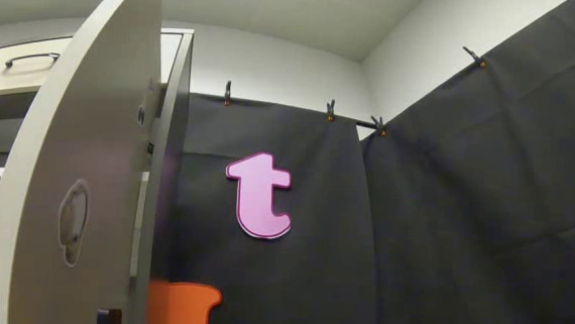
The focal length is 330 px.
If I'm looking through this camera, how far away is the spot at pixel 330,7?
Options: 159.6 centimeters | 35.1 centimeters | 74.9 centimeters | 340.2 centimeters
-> 159.6 centimeters
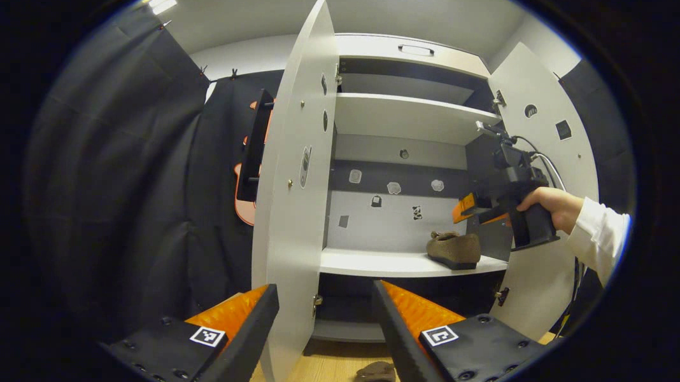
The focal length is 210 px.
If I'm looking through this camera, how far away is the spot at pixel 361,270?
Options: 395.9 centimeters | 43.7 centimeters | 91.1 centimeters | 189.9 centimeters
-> 43.7 centimeters
